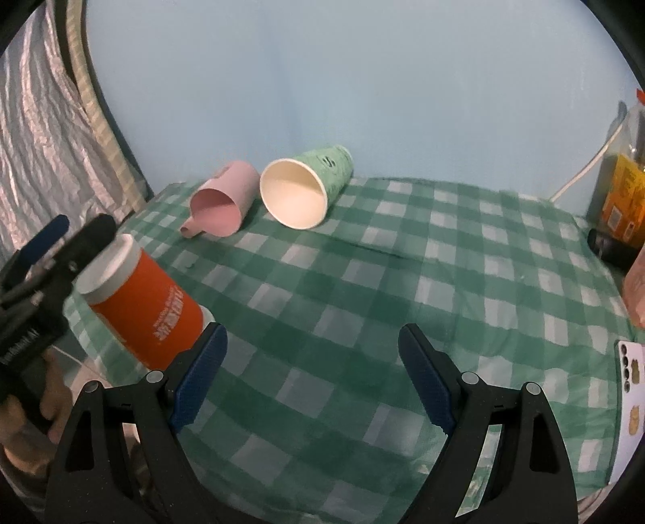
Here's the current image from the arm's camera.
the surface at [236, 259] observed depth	27.9 centimetres.
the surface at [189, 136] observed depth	42.4 centimetres.
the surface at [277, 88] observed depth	31.0 centimetres.
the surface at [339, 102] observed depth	30.2 centimetres.
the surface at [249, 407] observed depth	15.8 centimetres.
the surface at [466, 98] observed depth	22.7 centimetres.
